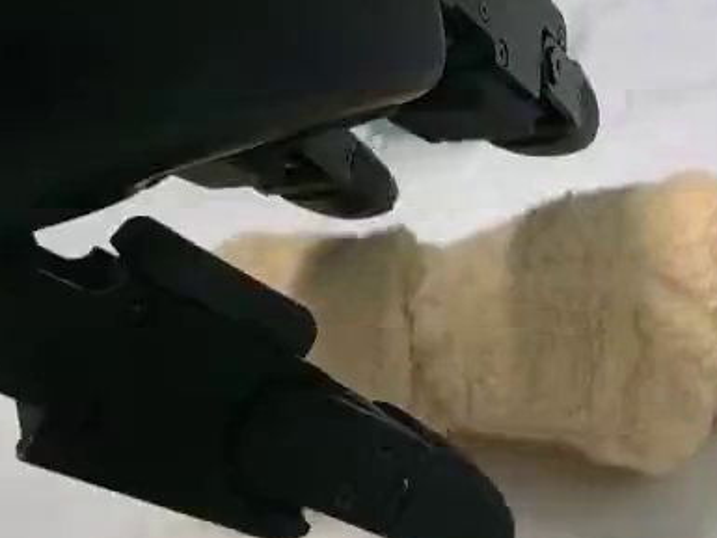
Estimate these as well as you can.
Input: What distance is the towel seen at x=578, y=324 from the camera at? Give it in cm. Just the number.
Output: 15.9
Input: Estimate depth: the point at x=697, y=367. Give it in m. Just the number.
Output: 0.146
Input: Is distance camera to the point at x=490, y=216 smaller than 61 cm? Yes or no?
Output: Yes
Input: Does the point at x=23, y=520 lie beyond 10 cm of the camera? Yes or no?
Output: Yes
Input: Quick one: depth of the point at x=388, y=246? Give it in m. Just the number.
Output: 0.181
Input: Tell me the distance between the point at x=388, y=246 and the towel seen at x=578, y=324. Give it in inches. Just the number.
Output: 2.0
